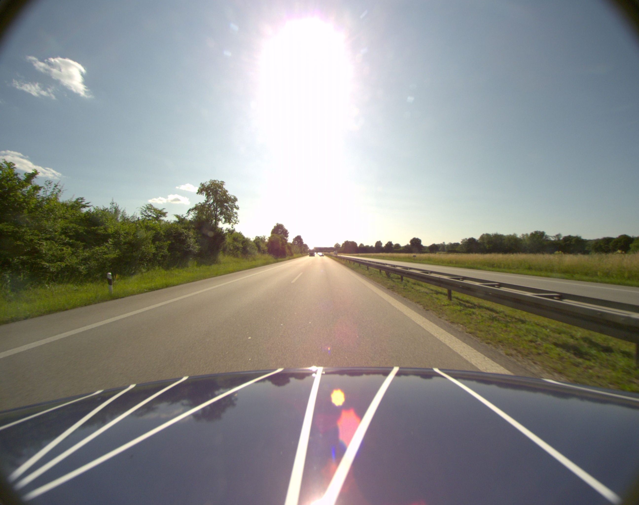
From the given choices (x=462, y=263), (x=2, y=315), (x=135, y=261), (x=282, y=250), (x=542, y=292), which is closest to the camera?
(x=2, y=315)

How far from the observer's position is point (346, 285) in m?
10.8

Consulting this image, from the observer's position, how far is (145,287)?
11337mm

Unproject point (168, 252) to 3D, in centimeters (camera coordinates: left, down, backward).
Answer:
(1274, -22, -1881)

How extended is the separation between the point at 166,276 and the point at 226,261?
12227 mm

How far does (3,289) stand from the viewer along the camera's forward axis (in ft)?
28.0

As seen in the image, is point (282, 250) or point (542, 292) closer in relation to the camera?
point (542, 292)

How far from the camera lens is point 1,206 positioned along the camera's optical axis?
30.5 feet

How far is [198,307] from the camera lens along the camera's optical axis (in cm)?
723

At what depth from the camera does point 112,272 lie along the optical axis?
42.6 ft

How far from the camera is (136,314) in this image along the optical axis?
21.5ft

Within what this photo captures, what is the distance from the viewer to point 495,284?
11.2 metres

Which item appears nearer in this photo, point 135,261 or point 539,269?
point 135,261

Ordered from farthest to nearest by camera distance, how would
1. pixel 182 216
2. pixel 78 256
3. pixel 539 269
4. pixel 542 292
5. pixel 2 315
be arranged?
pixel 182 216
pixel 539 269
pixel 78 256
pixel 542 292
pixel 2 315

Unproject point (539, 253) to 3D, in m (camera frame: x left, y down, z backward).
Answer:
(-22.99, -0.19, -23.56)

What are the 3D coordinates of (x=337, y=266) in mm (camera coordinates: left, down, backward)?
(-1828, 1261, -24116)

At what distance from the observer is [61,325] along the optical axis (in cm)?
572

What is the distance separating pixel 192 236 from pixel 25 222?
12.6 metres

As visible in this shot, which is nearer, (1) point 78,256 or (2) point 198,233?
(1) point 78,256

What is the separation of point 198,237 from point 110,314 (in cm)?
1839

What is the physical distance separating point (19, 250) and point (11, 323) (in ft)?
22.8

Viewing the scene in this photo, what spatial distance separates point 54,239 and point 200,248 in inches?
518

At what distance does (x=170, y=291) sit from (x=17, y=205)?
24.1 ft
